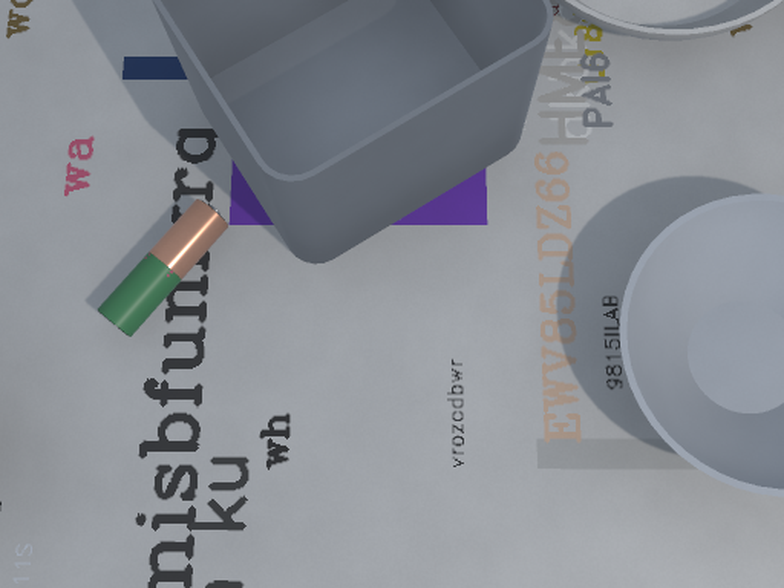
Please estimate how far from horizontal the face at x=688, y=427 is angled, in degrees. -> 46°.
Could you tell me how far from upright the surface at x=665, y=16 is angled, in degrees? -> 90°.
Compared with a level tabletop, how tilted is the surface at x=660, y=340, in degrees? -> 43°.
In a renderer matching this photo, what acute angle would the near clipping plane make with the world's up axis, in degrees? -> 75°.
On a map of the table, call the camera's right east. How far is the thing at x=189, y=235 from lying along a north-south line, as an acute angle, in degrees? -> 41°.
